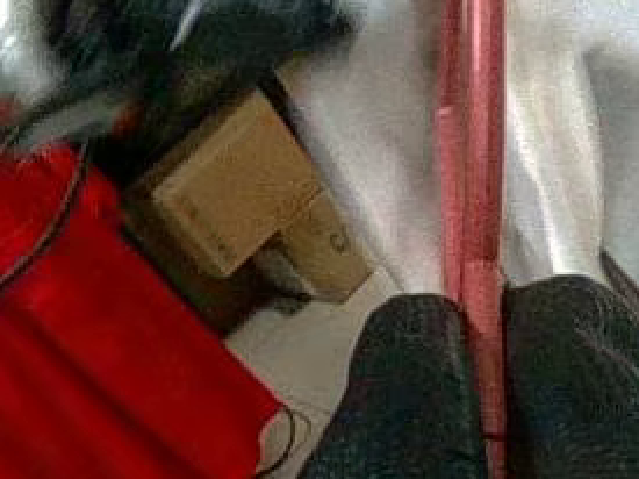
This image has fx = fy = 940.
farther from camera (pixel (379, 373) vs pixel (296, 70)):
Pixel (296, 70)
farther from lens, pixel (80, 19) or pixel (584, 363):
Pixel (80, 19)
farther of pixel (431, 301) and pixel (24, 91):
Pixel (24, 91)
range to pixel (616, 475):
2.5 in
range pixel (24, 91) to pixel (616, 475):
9.3 in
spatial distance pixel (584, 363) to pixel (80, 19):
8.7 in
